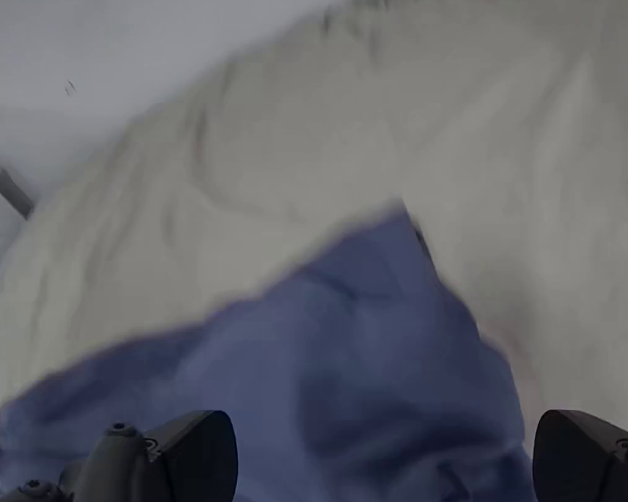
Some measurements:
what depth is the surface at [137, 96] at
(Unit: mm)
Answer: I'd estimate 1093 millimeters.
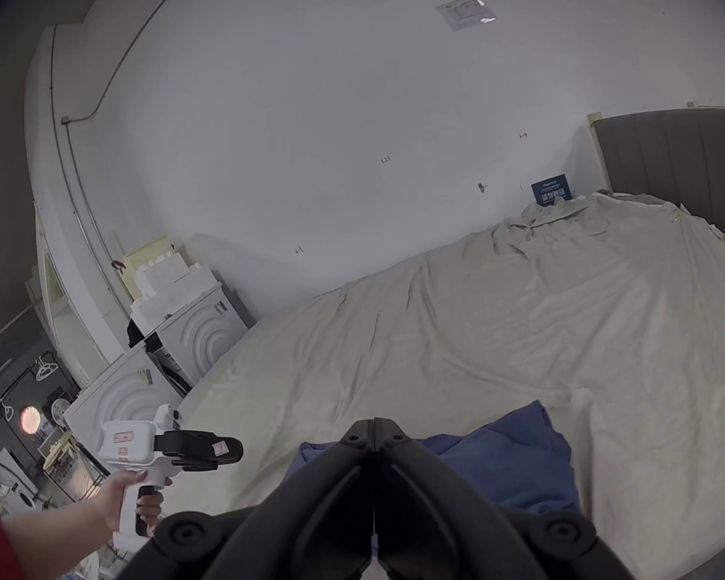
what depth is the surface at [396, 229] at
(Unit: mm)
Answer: I'd estimate 1269 millimeters.
